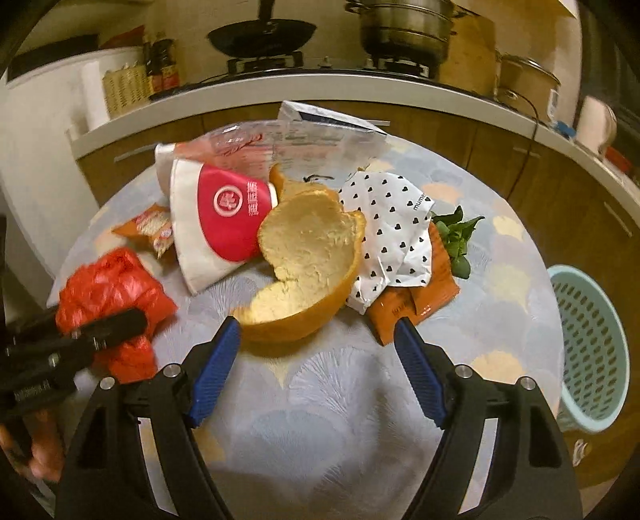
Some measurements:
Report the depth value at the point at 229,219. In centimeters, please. 15.5 cm
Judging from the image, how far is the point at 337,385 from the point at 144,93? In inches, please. 35.6 in
